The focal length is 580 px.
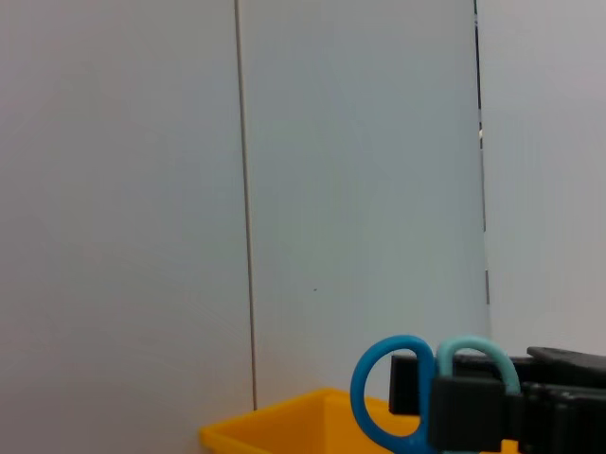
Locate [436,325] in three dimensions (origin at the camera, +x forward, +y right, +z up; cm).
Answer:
(65.7, 15.9, -11.0)

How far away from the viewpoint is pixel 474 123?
0.725m

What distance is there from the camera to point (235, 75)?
1.488 ft

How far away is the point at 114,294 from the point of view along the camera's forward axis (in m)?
0.379

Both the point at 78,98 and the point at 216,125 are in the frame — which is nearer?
the point at 78,98

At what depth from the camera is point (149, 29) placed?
1.312 ft

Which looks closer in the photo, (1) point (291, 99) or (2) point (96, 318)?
(2) point (96, 318)

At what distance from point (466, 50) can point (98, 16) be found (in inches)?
18.99

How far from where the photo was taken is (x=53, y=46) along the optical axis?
1.158 ft

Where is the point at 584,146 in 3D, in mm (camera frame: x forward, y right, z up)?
(652, 323, 93)

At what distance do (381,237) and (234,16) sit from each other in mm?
257

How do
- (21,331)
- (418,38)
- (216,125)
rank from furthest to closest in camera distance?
(418,38)
(216,125)
(21,331)

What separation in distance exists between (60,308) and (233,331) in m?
0.137

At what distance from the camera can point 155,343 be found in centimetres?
40.0

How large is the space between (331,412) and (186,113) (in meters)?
0.278

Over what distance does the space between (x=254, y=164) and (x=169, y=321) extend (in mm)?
143

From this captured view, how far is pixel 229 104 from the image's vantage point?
0.449m

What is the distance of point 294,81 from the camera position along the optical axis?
500 millimetres

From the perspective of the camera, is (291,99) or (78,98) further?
(291,99)

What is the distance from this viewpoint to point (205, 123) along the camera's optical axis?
433 millimetres

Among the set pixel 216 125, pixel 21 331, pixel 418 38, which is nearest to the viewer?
pixel 21 331

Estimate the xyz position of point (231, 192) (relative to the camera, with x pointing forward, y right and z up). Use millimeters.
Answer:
(449, -50, 29)

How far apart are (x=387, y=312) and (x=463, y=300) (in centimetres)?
15.4
